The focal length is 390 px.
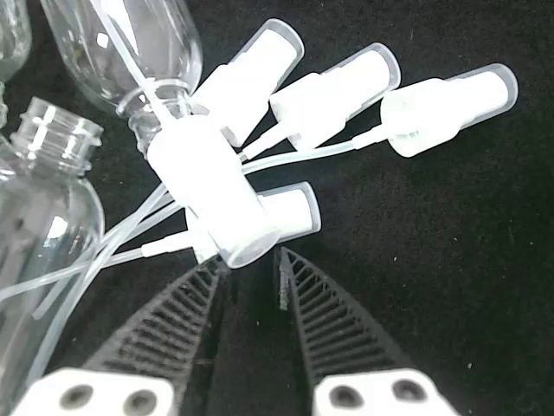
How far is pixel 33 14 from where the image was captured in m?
0.145

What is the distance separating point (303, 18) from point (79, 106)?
0.290 feet

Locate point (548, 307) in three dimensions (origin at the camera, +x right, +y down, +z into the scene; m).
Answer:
(0.099, 0.037, 0.140)

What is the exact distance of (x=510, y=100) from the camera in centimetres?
14.5

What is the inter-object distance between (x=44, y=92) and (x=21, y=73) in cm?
1.2

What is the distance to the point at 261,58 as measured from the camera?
0.132 metres

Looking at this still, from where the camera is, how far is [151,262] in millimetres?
137

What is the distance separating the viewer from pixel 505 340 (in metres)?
0.139

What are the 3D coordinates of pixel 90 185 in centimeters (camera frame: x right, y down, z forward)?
(-6.3, -0.6, 13.7)

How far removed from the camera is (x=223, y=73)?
12.9 centimetres

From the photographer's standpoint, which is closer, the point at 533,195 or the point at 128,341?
the point at 128,341

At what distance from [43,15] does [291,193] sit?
0.114 metres

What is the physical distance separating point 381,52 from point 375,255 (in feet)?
0.236

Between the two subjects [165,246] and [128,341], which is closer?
[128,341]

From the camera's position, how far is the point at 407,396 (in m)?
0.075

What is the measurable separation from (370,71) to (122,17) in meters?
0.079

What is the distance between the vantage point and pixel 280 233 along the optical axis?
125 millimetres

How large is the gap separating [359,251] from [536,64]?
100mm

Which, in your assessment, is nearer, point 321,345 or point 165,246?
point 321,345

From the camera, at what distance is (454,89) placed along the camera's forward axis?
0.442 feet

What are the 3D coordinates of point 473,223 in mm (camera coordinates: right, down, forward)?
(73, 7, 142)
